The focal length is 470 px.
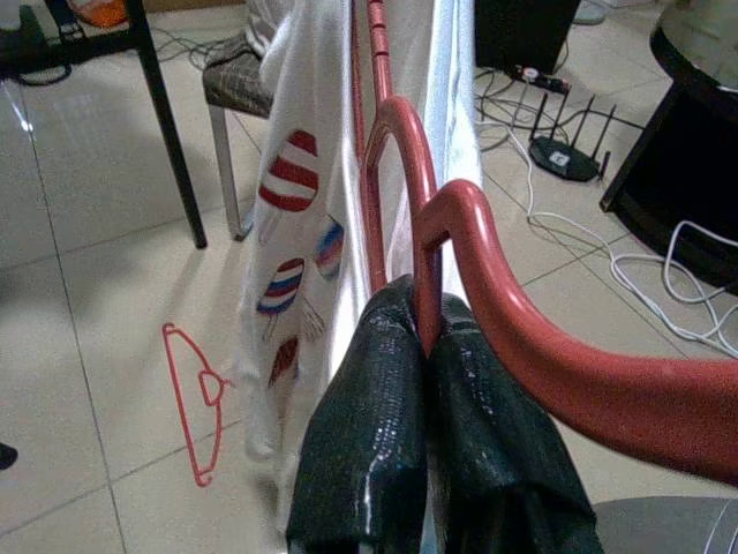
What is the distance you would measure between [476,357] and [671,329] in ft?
4.017

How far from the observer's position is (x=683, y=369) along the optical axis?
0.062 metres

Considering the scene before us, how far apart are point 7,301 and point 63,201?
0.281 meters

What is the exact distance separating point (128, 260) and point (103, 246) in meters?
0.072

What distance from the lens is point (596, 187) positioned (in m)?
1.375

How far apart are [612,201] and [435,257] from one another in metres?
1.403

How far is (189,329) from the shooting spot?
91.8 cm

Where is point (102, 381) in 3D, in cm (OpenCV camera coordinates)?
(-48.9, 19.3, 84.0)

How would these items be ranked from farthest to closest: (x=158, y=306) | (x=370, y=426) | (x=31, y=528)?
(x=158, y=306)
(x=31, y=528)
(x=370, y=426)

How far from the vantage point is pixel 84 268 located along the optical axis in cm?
97.4

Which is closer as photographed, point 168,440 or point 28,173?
point 168,440

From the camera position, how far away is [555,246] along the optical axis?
1.207 metres

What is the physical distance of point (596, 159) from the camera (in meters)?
1.464

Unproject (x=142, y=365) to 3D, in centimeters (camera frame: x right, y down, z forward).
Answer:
(-42.8, 16.9, 86.6)

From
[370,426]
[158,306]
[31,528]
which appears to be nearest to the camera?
[370,426]

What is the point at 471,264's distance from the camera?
6.1 cm

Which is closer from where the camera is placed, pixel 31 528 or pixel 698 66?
pixel 31 528

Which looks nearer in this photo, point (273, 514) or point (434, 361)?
point (434, 361)

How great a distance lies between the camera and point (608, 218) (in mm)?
1294

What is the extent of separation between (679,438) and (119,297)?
1.039 meters

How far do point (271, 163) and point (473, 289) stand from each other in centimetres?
26.1

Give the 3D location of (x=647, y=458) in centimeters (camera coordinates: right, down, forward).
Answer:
(3.6, 2.4, 6.1)

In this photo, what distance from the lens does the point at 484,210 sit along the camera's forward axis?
6.4 cm
